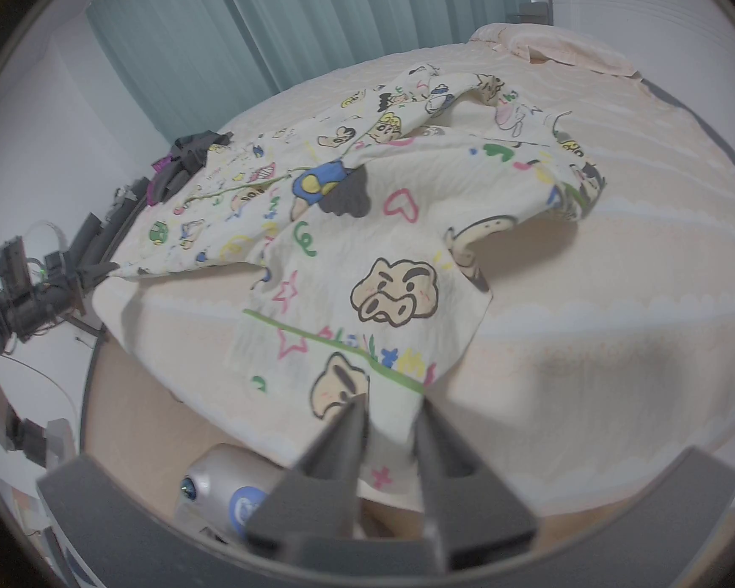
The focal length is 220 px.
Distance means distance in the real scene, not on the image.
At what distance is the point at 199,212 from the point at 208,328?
22.6 centimetres

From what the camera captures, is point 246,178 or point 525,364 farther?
point 246,178

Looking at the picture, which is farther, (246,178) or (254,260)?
(246,178)

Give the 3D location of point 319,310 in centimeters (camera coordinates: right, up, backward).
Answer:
(-2.5, -0.8, -11.2)

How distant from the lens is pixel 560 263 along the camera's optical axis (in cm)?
8.5

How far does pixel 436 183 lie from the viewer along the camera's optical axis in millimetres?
85

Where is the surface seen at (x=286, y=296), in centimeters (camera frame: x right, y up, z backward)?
(-4.7, -0.2, -12.4)

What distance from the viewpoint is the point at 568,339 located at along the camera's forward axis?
0.242ft

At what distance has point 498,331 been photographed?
8.6cm

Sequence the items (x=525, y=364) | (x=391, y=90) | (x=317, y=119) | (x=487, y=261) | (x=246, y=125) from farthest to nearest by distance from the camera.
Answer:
1. (x=246, y=125)
2. (x=317, y=119)
3. (x=391, y=90)
4. (x=487, y=261)
5. (x=525, y=364)

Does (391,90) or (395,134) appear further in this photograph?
(391,90)

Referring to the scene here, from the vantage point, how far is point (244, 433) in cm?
11.4

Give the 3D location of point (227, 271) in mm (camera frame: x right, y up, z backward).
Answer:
(-121, 18, -172)

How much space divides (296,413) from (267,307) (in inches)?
2.43

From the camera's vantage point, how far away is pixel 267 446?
4.19 inches

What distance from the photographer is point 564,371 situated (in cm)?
7.0

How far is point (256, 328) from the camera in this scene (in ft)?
0.419

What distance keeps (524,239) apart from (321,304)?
4.46 inches

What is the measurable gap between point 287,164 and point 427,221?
0.734ft

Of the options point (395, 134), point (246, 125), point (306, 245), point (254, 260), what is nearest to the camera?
point (306, 245)

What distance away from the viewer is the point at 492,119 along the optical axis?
0.506 ft

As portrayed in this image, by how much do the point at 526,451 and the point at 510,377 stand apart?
3.3 cm

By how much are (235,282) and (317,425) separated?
0.409 feet
